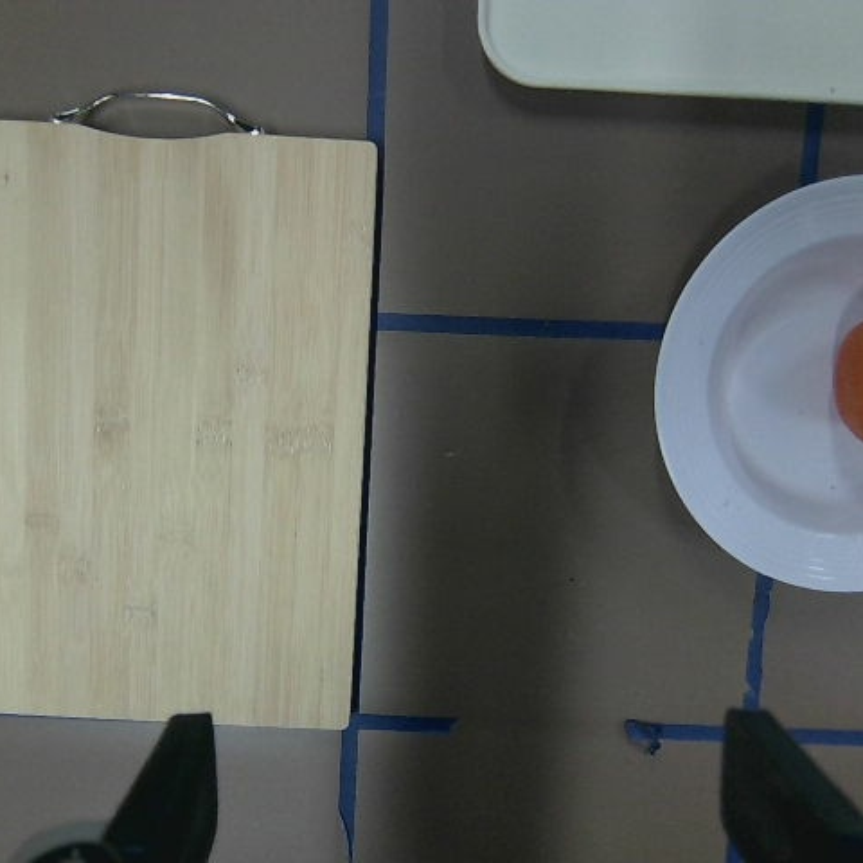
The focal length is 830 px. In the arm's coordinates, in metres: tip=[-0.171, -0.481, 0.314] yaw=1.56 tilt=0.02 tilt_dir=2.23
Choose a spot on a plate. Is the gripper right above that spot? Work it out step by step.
Plate: pixel (820, 511)
Where the gripper would land: (414, 477)
Offset right in the image ≈ 0.228 m
Offset up in the image ≈ -0.021 m
Image right, in the arm's axes = (cos(yaw), sin(yaw)) = (cos(1.56), sin(1.56)) = (0.011, 1.000)
Image up, in the arm's axes = (-sin(yaw), cos(yaw)) = (-1.000, 0.011)
Move = offset right * image right + offset up * image up = 0.228 * (0.011, 1.000) + (-0.021) * (-1.000, 0.011) = (0.024, 0.228) m
New position = tip + move = (-0.171, -0.481) + (0.024, 0.228) = (-0.147, -0.253) m
Length of the move = sqrt(0.024^2 + 0.228^2) = 0.229 m
Lined up (within 0.02 m)? 0.229 >= 0.02, so no
